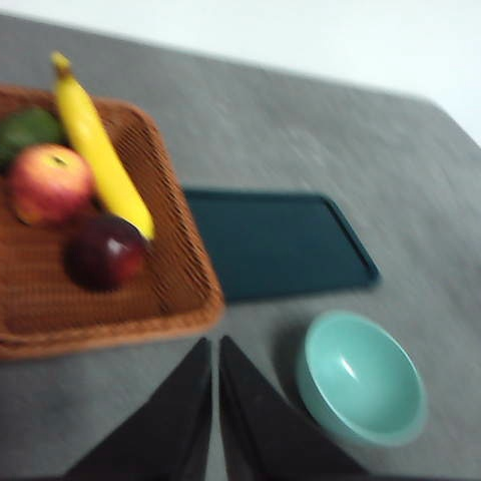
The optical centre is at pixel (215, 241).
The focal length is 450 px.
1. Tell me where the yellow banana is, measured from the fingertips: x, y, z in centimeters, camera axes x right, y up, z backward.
(-11.5, 11.6, -31.7)
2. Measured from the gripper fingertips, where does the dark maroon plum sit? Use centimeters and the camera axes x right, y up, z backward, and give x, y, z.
(-8.9, 2.1, -24.0)
